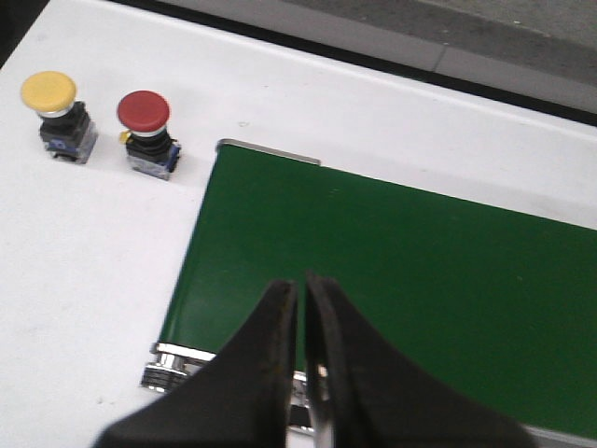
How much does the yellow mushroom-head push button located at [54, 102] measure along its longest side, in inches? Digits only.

3.1

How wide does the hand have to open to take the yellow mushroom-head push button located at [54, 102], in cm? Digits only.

3.7

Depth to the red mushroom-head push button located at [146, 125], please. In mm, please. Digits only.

338

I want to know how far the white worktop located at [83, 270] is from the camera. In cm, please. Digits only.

35.5

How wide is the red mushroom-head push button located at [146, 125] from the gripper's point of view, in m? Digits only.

0.038

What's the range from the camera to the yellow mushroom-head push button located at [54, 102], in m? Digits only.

0.335

